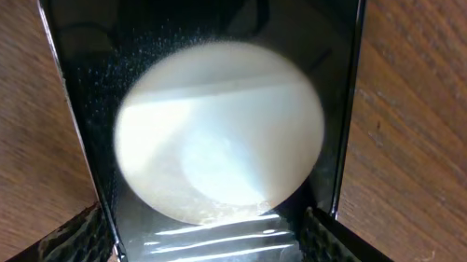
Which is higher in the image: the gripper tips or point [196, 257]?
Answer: the gripper tips
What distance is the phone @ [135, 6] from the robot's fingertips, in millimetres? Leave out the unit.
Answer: 66
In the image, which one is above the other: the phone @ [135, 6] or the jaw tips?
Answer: the phone @ [135, 6]
